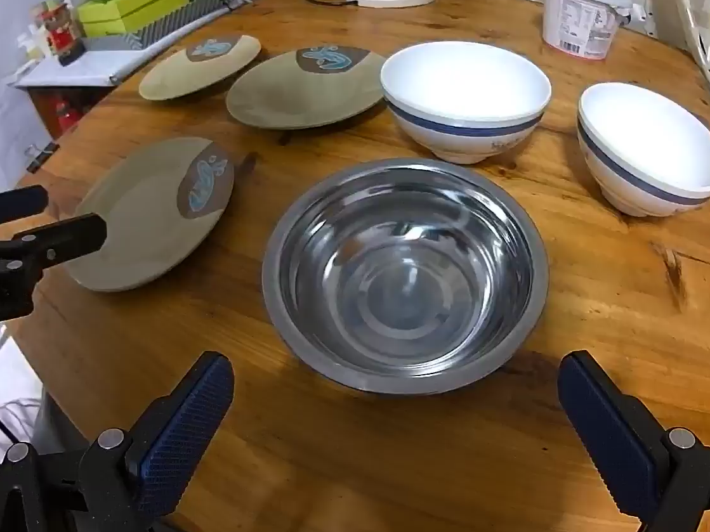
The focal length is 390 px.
the steel bowl located at (407, 274) breadth: 12.6 cm
distance from camera to the steel bowl located at (407, 274): 20.6 cm
